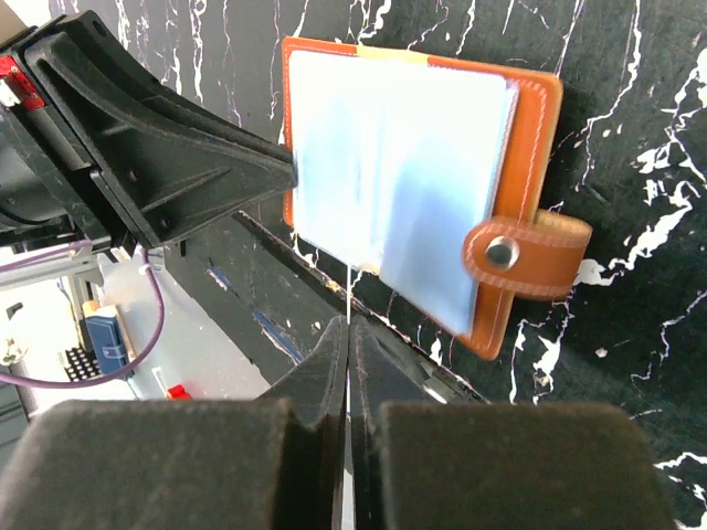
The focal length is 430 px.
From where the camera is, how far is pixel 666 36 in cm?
11.7

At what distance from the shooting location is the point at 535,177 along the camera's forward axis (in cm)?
13.5

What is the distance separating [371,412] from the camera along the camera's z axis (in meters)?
0.070

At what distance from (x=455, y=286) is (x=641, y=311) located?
0.062 meters

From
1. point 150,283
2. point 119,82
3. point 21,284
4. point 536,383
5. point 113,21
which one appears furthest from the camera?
point 21,284

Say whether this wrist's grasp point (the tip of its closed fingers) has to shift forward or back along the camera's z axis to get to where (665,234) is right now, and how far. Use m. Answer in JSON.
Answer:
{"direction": "back", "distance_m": 0.019}

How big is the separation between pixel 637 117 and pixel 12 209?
257 millimetres

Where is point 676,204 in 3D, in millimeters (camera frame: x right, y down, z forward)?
(95, -19, 126)

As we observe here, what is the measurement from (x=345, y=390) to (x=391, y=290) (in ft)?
0.460

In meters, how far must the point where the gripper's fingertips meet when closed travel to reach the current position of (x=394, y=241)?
0.055

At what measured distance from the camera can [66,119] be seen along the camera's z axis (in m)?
0.179

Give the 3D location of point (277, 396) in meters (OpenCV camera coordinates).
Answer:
(-0.014, 0.023, 0.079)

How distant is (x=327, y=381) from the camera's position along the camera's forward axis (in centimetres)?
8.8

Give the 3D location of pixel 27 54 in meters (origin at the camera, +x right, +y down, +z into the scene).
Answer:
(-0.124, -0.081, 0.163)

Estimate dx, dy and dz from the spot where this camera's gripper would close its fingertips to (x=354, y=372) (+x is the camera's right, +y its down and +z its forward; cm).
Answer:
(0.1, 0.3, -5.5)

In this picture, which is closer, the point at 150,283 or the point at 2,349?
the point at 150,283

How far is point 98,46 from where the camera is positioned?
0.636 feet

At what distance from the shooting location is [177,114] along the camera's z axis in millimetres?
214

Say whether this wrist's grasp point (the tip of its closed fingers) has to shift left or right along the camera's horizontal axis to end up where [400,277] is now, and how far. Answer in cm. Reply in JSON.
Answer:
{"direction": "right", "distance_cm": 2.2}

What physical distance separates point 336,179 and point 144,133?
9.3 centimetres

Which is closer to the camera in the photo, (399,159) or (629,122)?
(629,122)

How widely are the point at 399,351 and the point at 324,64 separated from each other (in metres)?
0.150

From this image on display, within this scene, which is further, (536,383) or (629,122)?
(536,383)

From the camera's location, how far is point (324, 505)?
0.060 metres

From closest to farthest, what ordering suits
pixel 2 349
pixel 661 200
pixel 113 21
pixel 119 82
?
pixel 661 200, pixel 119 82, pixel 113 21, pixel 2 349

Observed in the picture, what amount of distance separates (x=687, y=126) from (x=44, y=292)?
1.133m

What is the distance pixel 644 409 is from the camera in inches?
5.86
